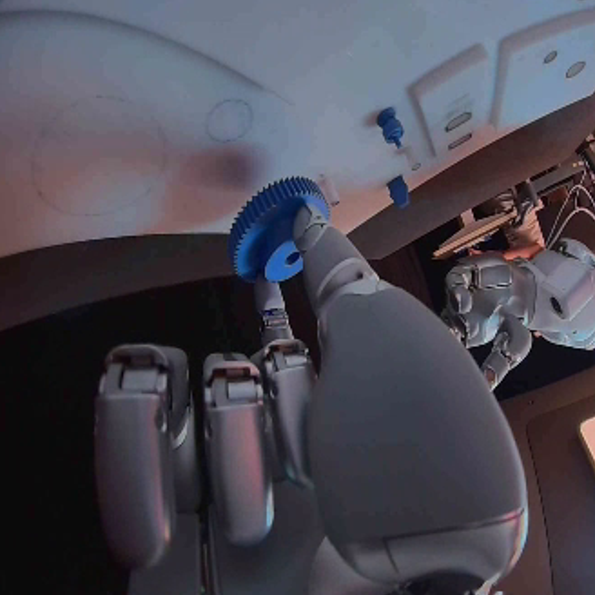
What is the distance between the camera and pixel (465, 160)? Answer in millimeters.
247
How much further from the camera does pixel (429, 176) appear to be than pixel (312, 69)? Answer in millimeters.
166
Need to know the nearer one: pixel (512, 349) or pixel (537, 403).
pixel (512, 349)
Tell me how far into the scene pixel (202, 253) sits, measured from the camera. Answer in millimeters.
241
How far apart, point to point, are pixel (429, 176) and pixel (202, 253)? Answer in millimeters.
269
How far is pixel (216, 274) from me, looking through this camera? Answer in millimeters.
287
